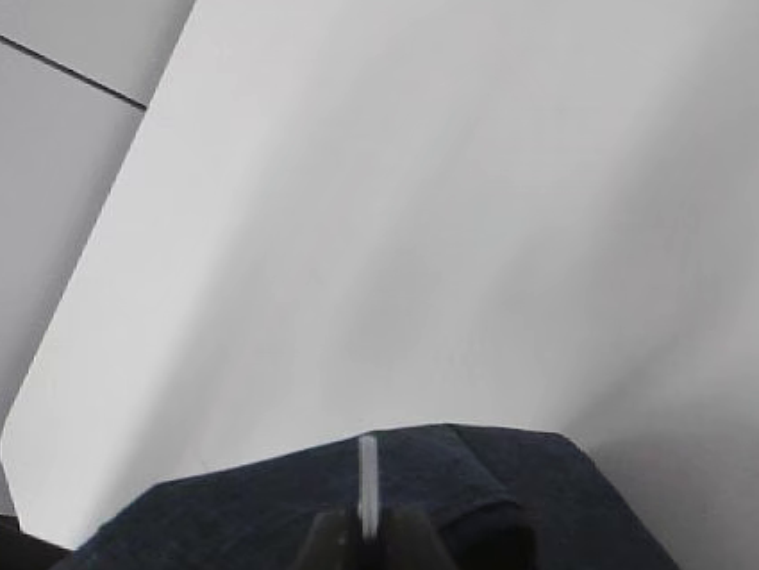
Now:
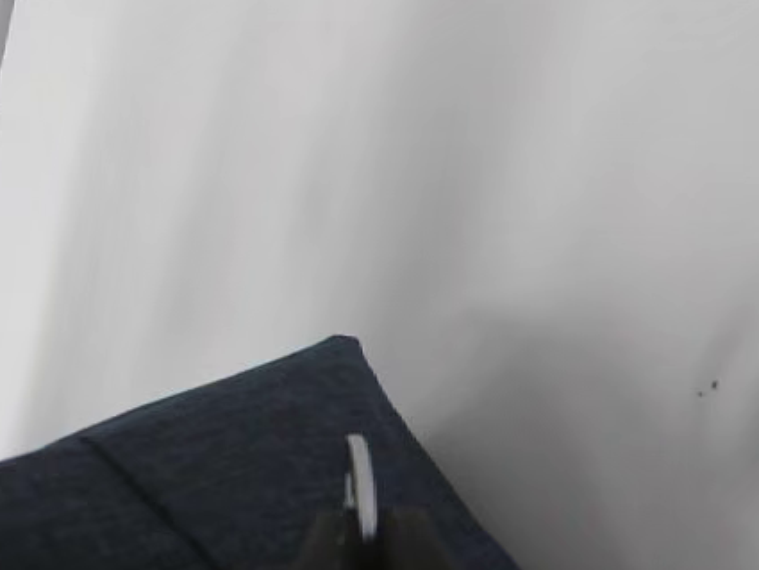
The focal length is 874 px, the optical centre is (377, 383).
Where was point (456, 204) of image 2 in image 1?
[691, 294]
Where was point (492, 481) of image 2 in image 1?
[698, 537]
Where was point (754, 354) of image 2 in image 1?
out of view
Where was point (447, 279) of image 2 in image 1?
[673, 356]
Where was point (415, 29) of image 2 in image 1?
[668, 137]
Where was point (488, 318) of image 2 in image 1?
[712, 397]
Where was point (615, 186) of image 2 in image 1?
out of view
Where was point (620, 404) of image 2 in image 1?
out of view
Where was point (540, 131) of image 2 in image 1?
out of view
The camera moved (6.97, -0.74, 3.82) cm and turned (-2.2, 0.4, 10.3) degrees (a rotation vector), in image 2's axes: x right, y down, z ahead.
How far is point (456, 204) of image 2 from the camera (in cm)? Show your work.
Match in image 1: (691, 294)
Lens distortion: small
Corrected for the turn = (691, 294) rotated by (2.2, -0.4, -10.3) degrees = (662, 206)
Shift in x = 662 - 456 = 206 px
Pixels from centre = 662 - 377 = 285 px
Depth = (focal length · move right - pixels from centre · move ahead) / shift = (874 · 6.97 - 285 · 3.82) / 206 = (6091.78 - 1088.7) / 206 = 5003.08 / 206 = 24.3 cm
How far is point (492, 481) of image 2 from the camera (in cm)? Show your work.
Match in image 1: (698, 537)
Lens distortion: small
Corrected for the turn = (698, 537) rotated by (2.2, -0.4, -10.3) degrees = (709, 444)
Shift in x = 709 - 492 = 217 px
Pixels from centre = 709 - 377 = 332 px
Depth = (focal length · move right - pixels from centre · move ahead) / shift = (874 · 6.97 - 332 · 3.82) / 217 = (6091.78 - 1268.24) / 217 = 4823.54 / 217 = 22.2 cm
